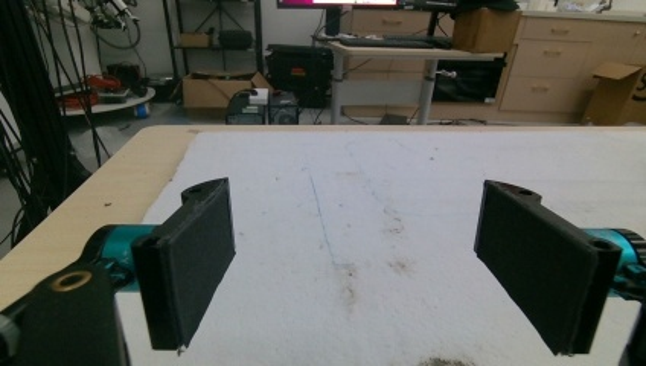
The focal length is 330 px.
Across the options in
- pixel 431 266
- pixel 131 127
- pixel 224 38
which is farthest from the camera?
pixel 224 38

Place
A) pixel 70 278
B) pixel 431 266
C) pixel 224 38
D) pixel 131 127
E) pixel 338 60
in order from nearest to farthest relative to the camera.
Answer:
pixel 70 278
pixel 431 266
pixel 338 60
pixel 131 127
pixel 224 38

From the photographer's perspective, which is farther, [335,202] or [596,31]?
[596,31]

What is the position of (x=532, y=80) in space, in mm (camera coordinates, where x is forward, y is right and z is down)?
(2492, 1606, -775)

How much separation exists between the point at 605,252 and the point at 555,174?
0.359 m

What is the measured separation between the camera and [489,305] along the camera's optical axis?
0.644 feet

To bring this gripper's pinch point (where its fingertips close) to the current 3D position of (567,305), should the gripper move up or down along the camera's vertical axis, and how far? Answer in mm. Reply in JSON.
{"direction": "down", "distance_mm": 20}

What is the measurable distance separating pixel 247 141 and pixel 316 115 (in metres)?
2.217

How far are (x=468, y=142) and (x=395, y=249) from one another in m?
0.260

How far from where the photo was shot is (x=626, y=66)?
7.320ft

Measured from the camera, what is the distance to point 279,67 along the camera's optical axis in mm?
2575

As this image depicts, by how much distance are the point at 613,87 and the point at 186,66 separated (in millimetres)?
3272

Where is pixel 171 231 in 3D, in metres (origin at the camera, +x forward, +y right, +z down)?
(0.070, -0.032, 0.010)

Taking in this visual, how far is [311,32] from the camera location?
281.7 centimetres

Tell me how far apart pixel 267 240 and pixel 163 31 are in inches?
120.01

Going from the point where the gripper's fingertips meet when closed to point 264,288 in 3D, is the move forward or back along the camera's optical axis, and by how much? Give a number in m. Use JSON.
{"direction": "forward", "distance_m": 0.087}

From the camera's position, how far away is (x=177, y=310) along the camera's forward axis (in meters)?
0.070

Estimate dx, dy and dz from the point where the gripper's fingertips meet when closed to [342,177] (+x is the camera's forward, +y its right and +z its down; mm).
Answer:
(225, 10, -11)

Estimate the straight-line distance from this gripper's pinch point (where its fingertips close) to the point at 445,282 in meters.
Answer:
0.135

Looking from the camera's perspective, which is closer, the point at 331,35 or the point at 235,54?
the point at 331,35

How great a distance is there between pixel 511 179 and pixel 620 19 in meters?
2.927

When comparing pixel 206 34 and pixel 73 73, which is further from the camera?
pixel 206 34

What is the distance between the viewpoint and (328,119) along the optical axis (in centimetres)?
250.8

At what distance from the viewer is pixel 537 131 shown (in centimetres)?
48.7

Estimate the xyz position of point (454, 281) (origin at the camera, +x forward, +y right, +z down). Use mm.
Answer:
(214, 87, 65)

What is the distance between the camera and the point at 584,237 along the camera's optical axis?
7.0 cm

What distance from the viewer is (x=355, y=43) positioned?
1452 mm
